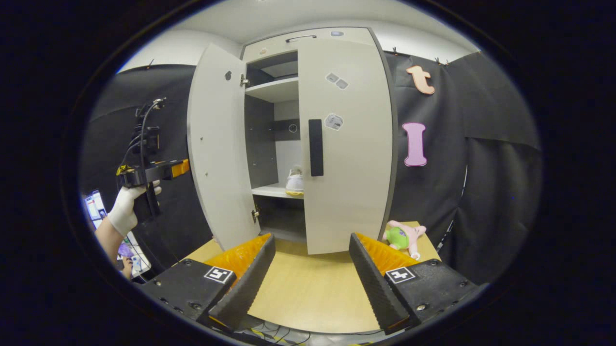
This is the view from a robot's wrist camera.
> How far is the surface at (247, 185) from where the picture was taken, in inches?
21.5
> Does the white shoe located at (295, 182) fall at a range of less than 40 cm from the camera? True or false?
False
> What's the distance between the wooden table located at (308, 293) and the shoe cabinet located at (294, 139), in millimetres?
773
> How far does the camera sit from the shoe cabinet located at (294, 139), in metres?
0.774
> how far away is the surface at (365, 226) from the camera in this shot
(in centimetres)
46.9
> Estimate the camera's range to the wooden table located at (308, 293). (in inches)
14.5
